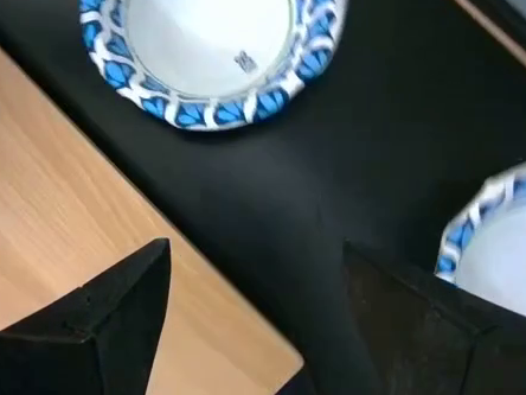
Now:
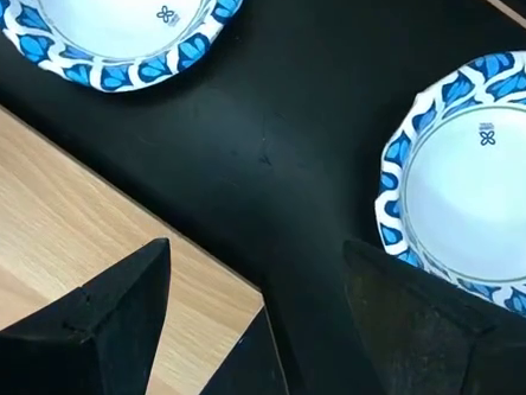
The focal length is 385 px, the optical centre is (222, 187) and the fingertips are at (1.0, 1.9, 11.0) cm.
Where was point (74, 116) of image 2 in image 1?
[139, 144]
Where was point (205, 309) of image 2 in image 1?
[240, 359]
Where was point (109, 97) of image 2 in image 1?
[180, 133]
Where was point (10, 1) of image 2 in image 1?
[102, 28]
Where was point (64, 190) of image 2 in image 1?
[120, 217]
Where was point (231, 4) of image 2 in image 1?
[316, 66]
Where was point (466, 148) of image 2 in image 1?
[525, 244]
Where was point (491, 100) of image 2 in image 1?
out of view
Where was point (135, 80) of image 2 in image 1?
[209, 120]
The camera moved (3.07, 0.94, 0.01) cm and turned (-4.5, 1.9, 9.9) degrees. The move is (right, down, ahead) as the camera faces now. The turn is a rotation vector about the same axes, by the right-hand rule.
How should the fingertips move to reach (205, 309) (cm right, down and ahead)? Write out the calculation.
Same point in image 1: (240, 359)
Lens distortion: small
With the camera's turn undone = (240, 359) rotated by (4.5, -1.9, -9.9) degrees = (253, 319)
Disparity in x = 253 - 205 = 48 px
Pixels from centre = 253 - 222 = 31 px
Depth = (focal length * move right - pixels from centre * move ahead) / disparity = (385 * 3.07 - 31 * 0.01) / 48 = (1181.95 - 0.31) / 48 = 1181.64 / 48 = 24.6 cm
Right of the camera = (x - centre x) * depth / focal length = (205 - 222) * 24.6 / 385 = -1.1 cm
Down from the camera = (y - centre y) * depth / focal length = (309 - 187) * 24.6 / 385 = 7.8 cm
From the fingertips = (right, down, depth) - fingertips = (-1.1, 7.8, 24.6) - (1.0, 1.9, 11.0) = (-2.1, 5.9, 13.6) cm
Between the fingers? no
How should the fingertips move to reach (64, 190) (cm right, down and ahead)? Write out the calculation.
Same point in image 1: (120, 217)
Lens distortion: small
With the camera's turn undone = (120, 217) rotated by (4.5, -1.9, -9.9) degrees = (111, 205)
Disparity in x = 111 - 64 = 47 px
Pixels from centre = 111 - 222 = -111 px
Depth = (focal length * move right - pixels from centre * move ahead) / disparity = (385 * 3.07 - (-111) * 0.01) / 47 = (1181.95 - (-1.11)) / 47 = 1183.06 / 47 = 25.2 cm
Right of the camera = (x - centre x) * depth / focal length = (64 - 222) * 25.2 / 385 = -10.3 cm
Down from the camera = (y - centre y) * depth / focal length = (190 - 187) * 25.2 / 385 = 0.2 cm
From the fingertips = (right, down, depth) - fingertips = (-10.3, 0.2, 25.2) - (1.0, 1.9, 11.0) = (-11.3, -1.7, 14.2) cm
Between the fingers? no
